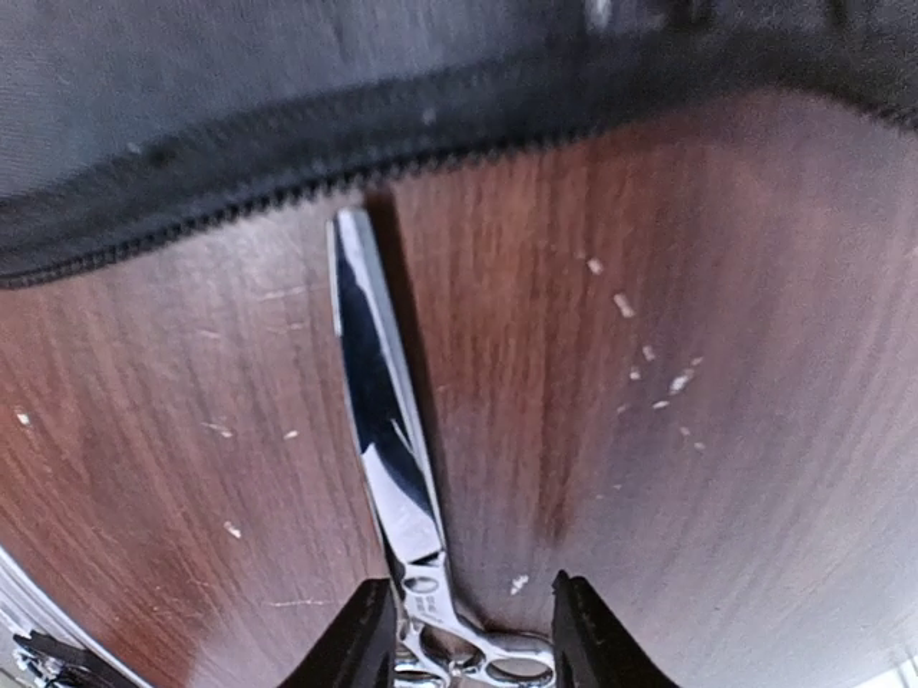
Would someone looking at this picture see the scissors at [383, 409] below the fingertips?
no

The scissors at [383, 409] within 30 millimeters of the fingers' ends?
no

